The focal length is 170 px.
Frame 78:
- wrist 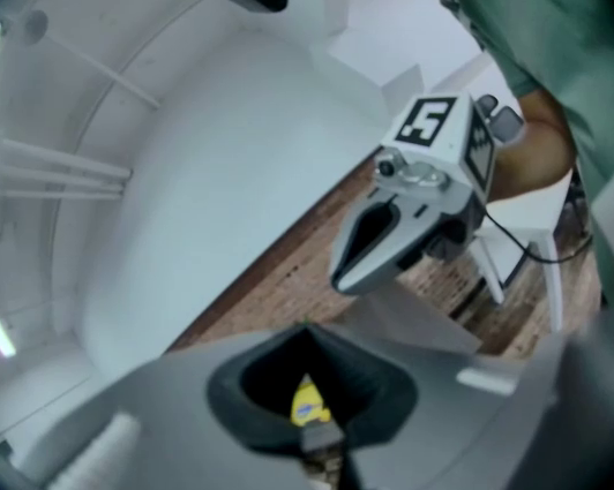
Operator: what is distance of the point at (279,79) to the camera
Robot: 91.4 centimeters
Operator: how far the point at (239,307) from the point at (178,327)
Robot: 57.5 centimeters
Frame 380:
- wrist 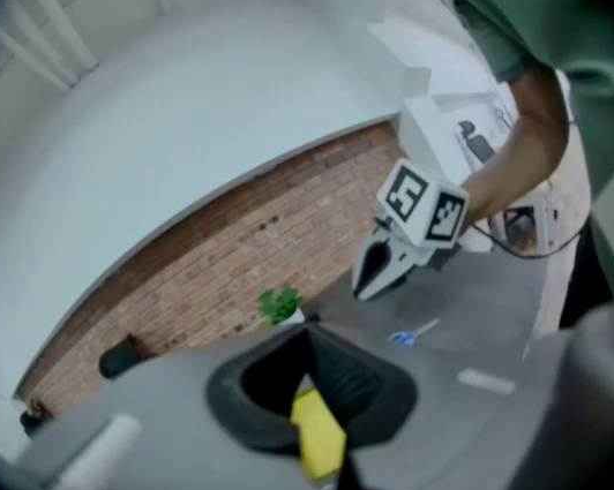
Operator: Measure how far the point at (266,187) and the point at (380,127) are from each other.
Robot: 89.1 centimeters
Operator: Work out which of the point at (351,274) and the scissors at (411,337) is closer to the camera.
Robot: The scissors at (411,337)
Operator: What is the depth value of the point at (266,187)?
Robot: 80.7 centimeters
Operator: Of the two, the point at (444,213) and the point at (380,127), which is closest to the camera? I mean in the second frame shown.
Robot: The point at (444,213)
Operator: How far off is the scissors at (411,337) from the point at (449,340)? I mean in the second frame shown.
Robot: 9.6 centimeters
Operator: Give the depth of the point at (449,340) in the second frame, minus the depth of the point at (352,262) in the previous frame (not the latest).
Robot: 16.9 centimeters
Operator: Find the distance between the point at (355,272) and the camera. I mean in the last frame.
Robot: 26.4 centimeters
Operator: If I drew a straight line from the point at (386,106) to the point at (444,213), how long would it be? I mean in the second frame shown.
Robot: 114.5 centimeters
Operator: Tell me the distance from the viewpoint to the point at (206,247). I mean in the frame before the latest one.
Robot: 105.4 centimeters
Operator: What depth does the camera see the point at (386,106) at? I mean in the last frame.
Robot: 84.5 centimeters
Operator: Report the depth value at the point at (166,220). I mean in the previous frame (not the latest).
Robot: 106.6 centimeters
